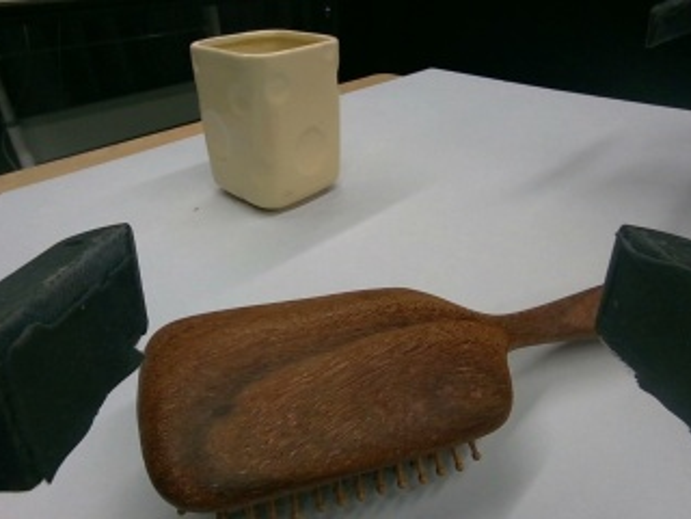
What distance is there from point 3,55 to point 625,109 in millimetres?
1608

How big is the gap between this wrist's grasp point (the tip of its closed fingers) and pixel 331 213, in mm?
241

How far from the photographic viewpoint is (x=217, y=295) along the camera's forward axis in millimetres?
266

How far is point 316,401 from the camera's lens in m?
0.147

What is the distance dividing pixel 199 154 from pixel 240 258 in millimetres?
198

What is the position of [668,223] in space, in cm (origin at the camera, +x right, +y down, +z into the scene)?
(22.6, -2.5, 32.9)

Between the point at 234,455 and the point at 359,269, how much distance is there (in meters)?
0.169

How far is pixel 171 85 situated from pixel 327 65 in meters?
1.688

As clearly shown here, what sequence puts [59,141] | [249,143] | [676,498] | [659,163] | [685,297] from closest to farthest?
[685,297]
[676,498]
[249,143]
[659,163]
[59,141]

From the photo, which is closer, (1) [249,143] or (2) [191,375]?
(2) [191,375]

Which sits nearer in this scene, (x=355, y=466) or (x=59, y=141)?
(x=355, y=466)

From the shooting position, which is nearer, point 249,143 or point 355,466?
point 355,466

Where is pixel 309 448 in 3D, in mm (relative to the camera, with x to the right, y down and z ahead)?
(-10, 55, 136)

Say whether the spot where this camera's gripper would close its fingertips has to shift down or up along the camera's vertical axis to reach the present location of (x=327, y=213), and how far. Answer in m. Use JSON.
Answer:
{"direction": "up", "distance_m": 0.030}

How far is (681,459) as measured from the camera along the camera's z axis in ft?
0.594

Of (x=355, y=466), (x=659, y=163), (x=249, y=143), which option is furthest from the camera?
(x=659, y=163)

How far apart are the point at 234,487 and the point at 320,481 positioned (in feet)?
0.082

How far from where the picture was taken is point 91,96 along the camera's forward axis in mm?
1568

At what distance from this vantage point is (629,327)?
0.076 m

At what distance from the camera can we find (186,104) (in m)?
1.796

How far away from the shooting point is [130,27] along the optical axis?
158.0 cm

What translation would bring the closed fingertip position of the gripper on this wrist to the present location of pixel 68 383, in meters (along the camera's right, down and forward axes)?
(-0.043, 0.022, -0.042)

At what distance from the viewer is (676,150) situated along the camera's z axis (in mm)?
439

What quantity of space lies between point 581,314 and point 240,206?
24.5 cm

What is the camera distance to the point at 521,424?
19.5 cm

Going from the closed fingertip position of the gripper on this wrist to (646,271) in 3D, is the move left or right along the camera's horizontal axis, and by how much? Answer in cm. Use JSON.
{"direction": "right", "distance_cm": 4.2}

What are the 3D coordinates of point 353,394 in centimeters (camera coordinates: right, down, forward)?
(0.2, 4.3, 15.1)
